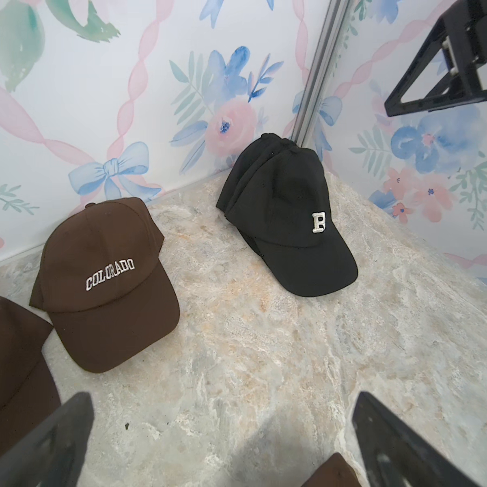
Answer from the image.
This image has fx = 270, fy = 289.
Operator: After turning the picture upside down, would the black cap at (279, 214) end up nearer the top edge than the brown cap at (104, 291)?
Robot: No.
Operator: Plotting raw top-origin pixel (x, y) centers on a standard y-up chart, which point sits nearer the chart's top, the brown cap at (104, 291) or the black cap at (279, 214)?
Robot: The brown cap.
Operator: If the arm must grab whichever item is horizontally nearer the left edge of the image, which does it take, the black cap at (279, 214) or the brown cap at (104, 291)?
Robot: The brown cap.
Operator: Suppose a toss meant for the brown cap at (104, 291) hit the black cap at (279, 214) instead. Did it go wide to the left or right of the target, as seen by the camera?
Robot: Right.
